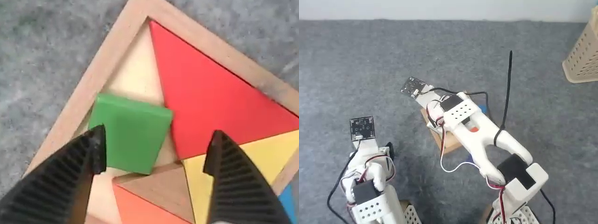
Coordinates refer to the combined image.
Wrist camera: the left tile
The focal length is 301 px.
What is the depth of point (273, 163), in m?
0.155
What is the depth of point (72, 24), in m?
0.140
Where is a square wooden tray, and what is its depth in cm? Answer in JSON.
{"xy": [107, 51], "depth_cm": 13.8}
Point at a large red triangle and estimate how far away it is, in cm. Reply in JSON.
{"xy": [215, 94], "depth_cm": 14.4}
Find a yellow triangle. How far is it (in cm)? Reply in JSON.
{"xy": [262, 158], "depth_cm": 15.4}
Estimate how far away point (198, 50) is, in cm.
14.0
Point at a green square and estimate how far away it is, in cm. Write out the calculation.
Position in the image: (131, 131)
Edge pixels: (89, 125), (162, 144)
Size in pixels = sqrt((162 - 89)^2 + (144 - 125)^2) = 75 px
Real size: about 3.6 cm
Depth = focal length * real size / size in pixels = 301 * 3.6 / 75 = 14.4 cm
